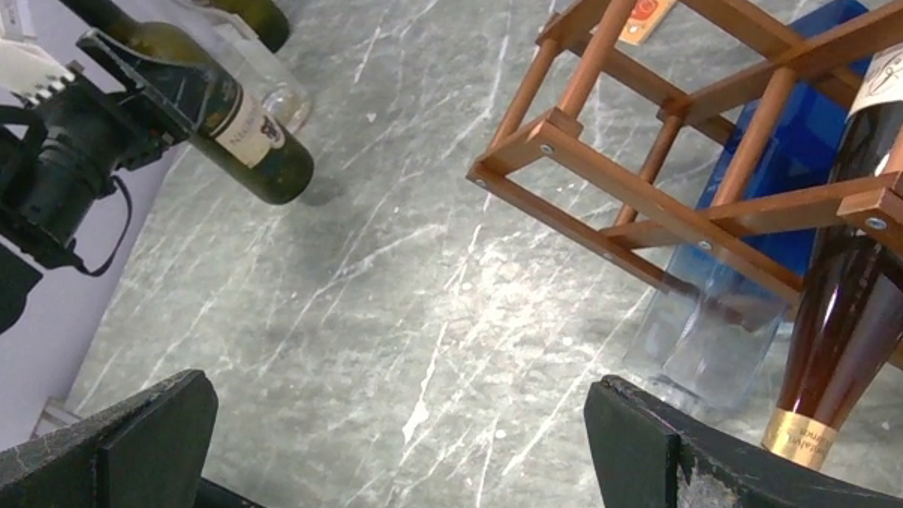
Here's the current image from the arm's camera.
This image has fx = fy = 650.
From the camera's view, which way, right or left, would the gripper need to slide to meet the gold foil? right
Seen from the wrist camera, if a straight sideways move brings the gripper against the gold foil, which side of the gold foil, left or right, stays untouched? right
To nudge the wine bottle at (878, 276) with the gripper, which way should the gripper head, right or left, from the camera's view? right
